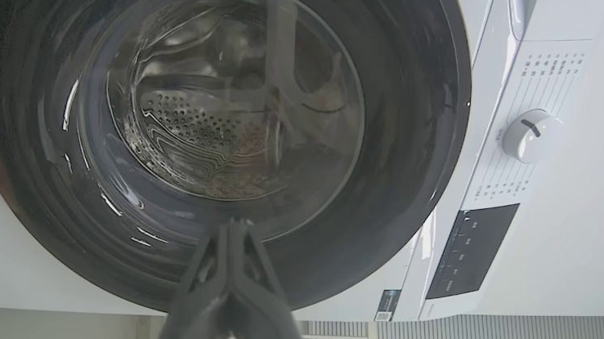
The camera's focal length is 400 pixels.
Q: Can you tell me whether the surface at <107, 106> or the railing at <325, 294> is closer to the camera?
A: I'd need a view that shows the railing, and this one doesn't.
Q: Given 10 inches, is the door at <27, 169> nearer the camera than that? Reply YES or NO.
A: NO.
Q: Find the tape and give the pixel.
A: I don't see the tape anywhere in the frame.
